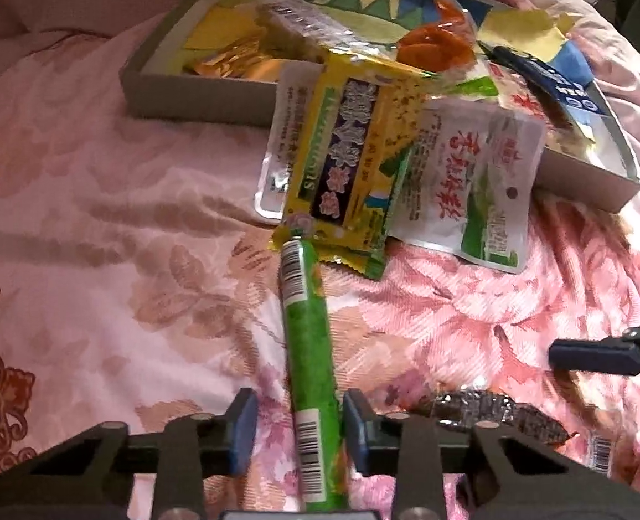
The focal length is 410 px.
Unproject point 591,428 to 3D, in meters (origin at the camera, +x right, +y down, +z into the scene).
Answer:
(0.148, 0.086, 0.172)

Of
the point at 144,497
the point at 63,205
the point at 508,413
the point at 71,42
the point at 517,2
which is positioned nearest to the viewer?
the point at 144,497

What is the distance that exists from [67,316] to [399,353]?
0.499 ft

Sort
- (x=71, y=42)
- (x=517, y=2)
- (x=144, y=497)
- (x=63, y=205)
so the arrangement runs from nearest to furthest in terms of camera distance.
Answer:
1. (x=144, y=497)
2. (x=63, y=205)
3. (x=71, y=42)
4. (x=517, y=2)

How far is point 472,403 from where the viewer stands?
6.39 inches

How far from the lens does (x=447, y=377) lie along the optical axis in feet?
0.567

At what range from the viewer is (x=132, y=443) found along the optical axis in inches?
3.18

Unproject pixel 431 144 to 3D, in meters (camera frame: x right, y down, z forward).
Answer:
(0.060, -0.063, 0.212)

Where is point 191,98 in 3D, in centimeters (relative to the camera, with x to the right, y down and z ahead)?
(-7.5, -9.8, 22.6)

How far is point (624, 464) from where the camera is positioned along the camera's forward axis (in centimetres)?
15.8

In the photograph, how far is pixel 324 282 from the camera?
0.637 feet

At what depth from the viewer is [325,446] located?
141mm

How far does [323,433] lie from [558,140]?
236 mm

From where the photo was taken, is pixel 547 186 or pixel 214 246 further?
pixel 547 186

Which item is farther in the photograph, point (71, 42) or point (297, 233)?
point (71, 42)

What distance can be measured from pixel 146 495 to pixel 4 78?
34.4 centimetres

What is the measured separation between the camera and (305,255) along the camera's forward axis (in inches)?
7.19

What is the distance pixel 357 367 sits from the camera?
0.557 ft

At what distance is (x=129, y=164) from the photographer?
0.703 feet

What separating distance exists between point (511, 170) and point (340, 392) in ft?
0.528

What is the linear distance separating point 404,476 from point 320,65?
0.192 meters

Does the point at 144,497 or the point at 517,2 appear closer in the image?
the point at 144,497

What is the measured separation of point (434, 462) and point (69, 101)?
1.004ft
